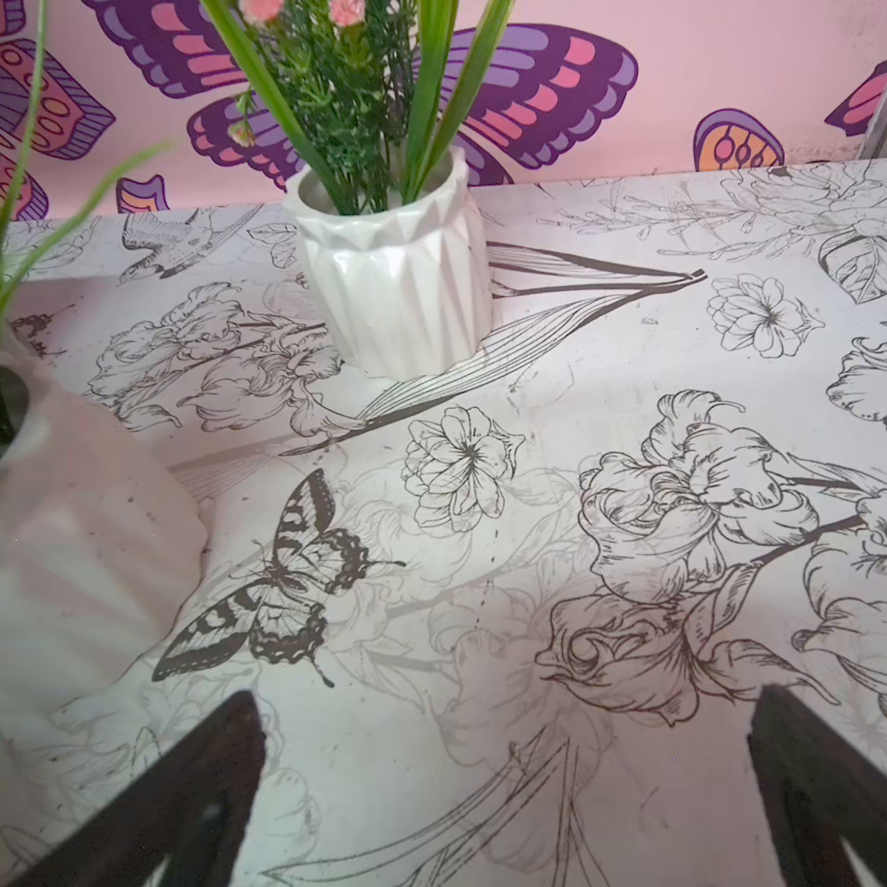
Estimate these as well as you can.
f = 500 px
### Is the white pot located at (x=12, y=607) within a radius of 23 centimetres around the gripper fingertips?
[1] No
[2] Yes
2

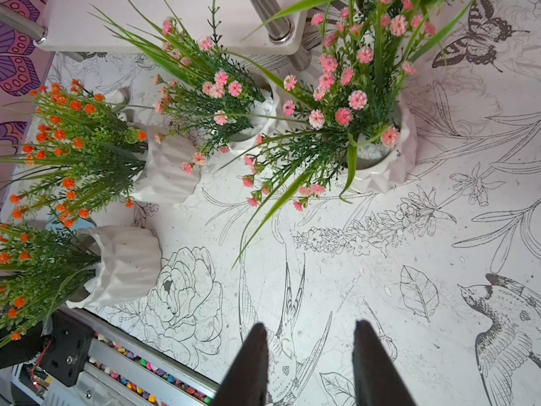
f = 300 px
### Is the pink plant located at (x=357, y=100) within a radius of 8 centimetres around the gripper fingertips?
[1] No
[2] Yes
1

